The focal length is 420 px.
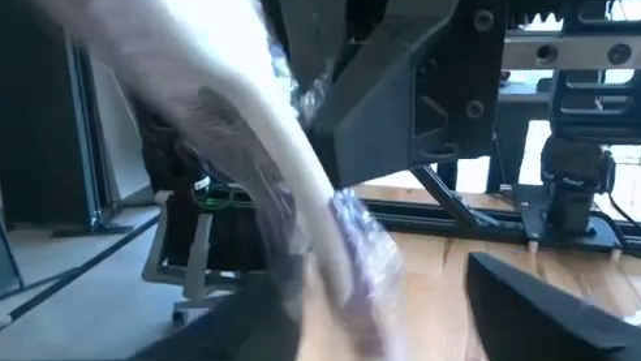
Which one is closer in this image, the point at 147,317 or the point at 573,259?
the point at 573,259

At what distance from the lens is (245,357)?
0.063m

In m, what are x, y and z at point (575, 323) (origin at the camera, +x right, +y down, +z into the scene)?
(0.041, 0.023, 0.064)

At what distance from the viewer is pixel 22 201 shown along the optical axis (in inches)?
99.28

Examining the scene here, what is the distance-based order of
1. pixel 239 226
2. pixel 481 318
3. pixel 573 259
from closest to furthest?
pixel 481 318
pixel 573 259
pixel 239 226

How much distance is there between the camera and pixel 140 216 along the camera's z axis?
261.3 cm

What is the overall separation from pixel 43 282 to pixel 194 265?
121.0cm

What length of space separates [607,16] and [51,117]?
2732 mm

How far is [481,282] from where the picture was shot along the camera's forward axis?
3.66 inches

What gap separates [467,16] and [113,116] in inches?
113.62

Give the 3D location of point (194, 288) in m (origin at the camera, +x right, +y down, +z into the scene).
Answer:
(-0.365, 0.317, 1.249)

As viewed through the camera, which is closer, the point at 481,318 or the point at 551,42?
the point at 481,318

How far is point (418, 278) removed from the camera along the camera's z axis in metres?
0.517

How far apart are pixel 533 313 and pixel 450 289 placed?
0.449 m

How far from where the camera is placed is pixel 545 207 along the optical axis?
0.623 metres

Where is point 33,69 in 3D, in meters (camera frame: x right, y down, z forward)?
(-1.478, -0.569, 2.295)

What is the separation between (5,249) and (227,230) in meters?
1.372

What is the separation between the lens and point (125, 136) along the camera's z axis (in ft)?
9.232

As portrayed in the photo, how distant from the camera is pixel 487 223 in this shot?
0.598 m

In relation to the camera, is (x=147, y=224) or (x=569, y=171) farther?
(x=147, y=224)

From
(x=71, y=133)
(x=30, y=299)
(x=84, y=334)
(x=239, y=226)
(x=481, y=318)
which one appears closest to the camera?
(x=481, y=318)

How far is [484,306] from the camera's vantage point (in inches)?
3.60

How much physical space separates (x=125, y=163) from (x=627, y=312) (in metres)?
2.901
